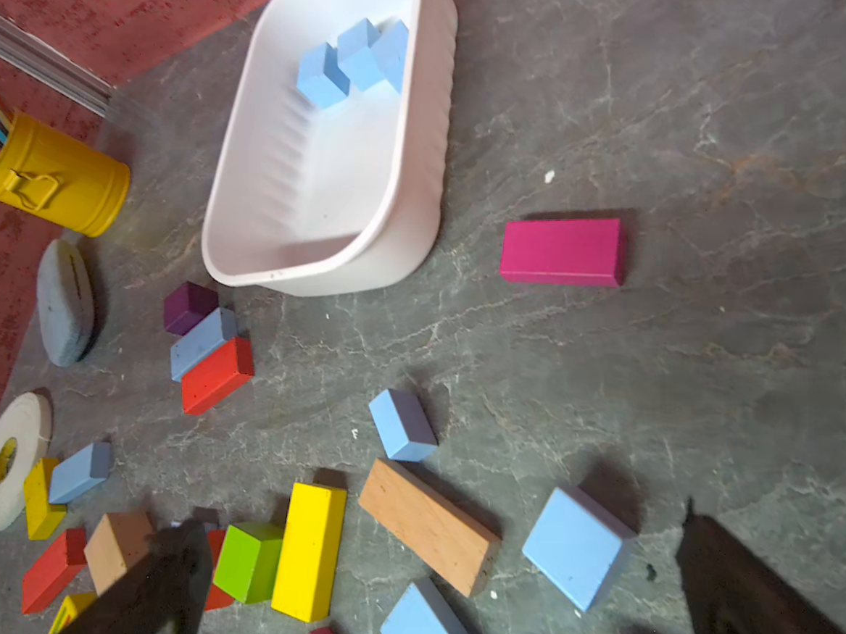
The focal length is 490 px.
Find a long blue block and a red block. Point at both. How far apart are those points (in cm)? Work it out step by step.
Long blue block: at (401, 420), depth ≈ 24.8 cm
Red block: at (58, 565), depth ≈ 38.3 cm
Difference across the image ≈ 31.5 cm
Depth difference = 38.3 − 24.8 = 13.5 cm
Total distance = √(difference across the image² + depth difference²) = √(31.5² + 13.5²) = 34.3 cm
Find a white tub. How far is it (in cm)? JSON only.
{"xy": [324, 212], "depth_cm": 37.2}
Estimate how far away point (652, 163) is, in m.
0.251
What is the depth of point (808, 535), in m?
0.177
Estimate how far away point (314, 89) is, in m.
0.394
